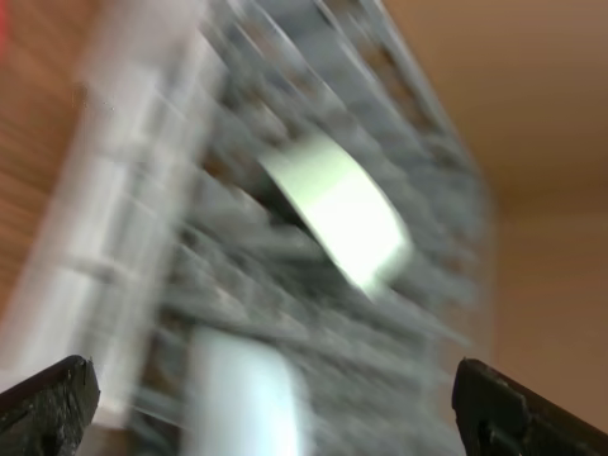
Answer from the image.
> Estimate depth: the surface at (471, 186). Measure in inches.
About 23.0 inches
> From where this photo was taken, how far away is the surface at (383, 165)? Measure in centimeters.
About 44.6 centimeters
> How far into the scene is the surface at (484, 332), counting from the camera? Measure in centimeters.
About 60.9 centimeters
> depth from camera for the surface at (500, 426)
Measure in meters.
About 0.079 meters
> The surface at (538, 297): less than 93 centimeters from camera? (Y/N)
Y
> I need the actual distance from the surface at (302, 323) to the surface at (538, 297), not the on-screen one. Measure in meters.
About 0.399 meters
